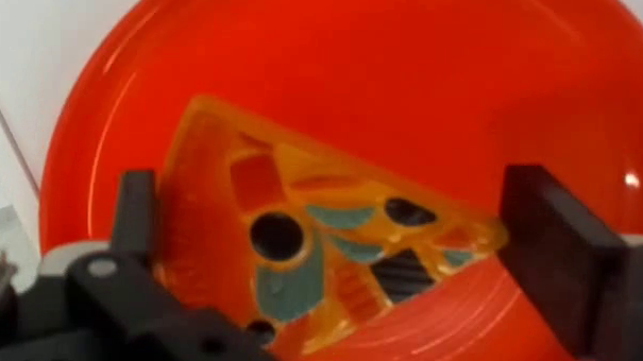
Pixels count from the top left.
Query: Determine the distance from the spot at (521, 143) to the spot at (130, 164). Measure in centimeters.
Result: 11.2 centimeters
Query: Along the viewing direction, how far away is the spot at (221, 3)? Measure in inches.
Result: The spot at (221, 3) sits about 8.3 inches away.
